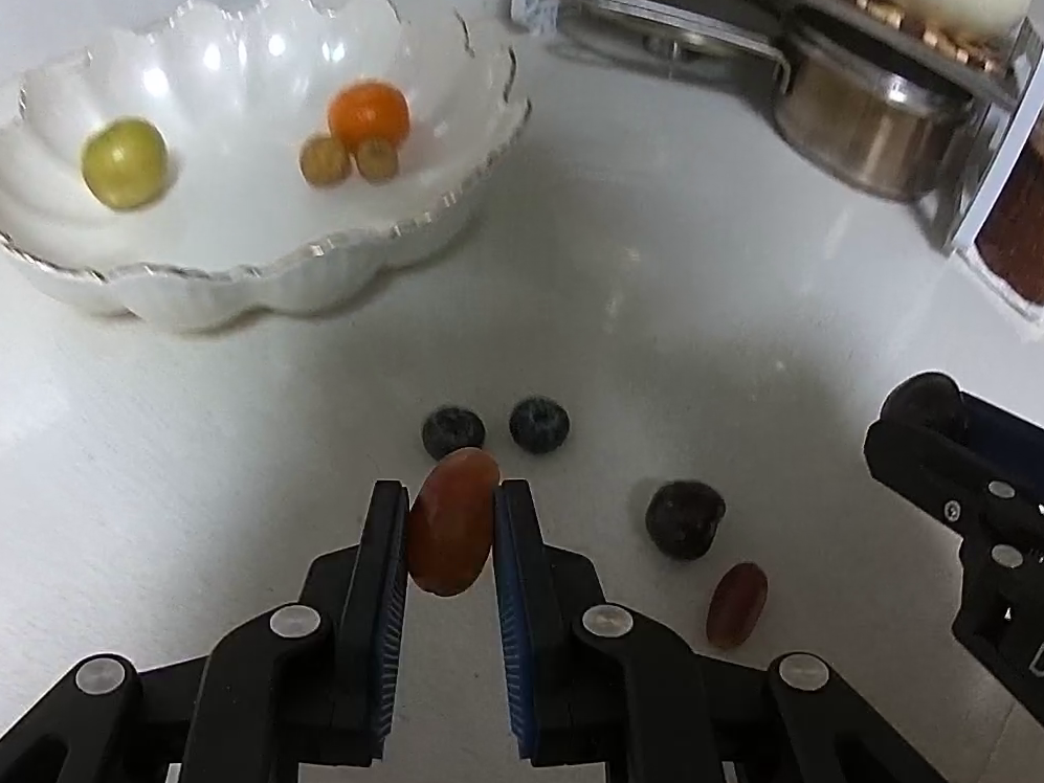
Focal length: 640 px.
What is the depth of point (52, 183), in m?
0.295
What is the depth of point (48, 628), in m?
0.175
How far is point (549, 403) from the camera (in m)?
0.239
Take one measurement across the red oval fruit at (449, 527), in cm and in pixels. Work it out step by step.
Actual size ≈ 2.9 cm
Edges: (441, 594), (460, 450)
Size in pixels = sqrt((460 - 441)^2 + (594 - 450)^2) = 145 px
